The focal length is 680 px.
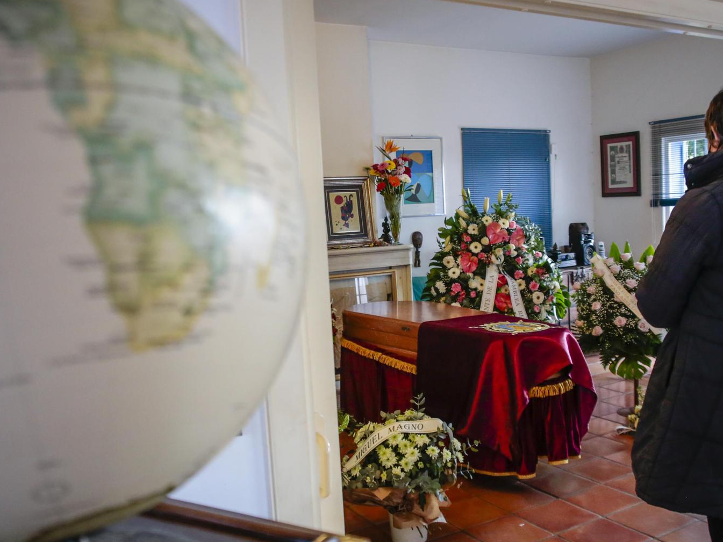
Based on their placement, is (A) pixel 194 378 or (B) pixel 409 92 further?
(B) pixel 409 92

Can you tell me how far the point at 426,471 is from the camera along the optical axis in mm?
3008

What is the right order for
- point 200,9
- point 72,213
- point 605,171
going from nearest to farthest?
point 72,213 < point 200,9 < point 605,171

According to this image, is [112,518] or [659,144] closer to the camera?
[112,518]

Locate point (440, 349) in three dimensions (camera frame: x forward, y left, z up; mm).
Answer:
(3570, -418, -414)

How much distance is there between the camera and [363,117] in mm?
6741

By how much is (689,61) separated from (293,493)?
24.4ft

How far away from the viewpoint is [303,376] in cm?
133

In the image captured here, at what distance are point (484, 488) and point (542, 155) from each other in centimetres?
537

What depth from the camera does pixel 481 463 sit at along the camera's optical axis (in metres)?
3.61

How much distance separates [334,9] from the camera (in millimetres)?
6058

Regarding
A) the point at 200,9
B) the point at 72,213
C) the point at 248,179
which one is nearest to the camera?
the point at 72,213

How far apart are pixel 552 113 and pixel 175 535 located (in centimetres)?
832

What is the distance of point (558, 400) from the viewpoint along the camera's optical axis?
3.58 metres

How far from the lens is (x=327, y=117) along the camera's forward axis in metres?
6.55

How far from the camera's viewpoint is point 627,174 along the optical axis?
806 centimetres

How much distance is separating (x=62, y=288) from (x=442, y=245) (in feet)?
14.9

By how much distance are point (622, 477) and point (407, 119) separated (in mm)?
4583

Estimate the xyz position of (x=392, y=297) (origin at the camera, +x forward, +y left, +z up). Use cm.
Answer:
(657, -30, -26)

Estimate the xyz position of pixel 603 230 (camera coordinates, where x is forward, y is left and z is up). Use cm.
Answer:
(845, -304, 51)

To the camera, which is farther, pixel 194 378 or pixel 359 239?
pixel 359 239

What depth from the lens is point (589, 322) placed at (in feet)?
14.9

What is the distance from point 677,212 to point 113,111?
174 centimetres
